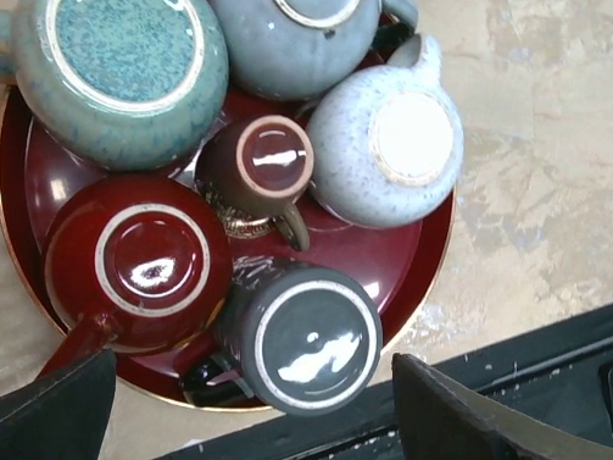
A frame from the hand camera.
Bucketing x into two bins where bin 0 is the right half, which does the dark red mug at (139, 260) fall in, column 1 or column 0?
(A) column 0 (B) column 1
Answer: B
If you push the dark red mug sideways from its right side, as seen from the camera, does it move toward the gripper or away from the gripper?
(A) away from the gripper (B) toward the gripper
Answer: A
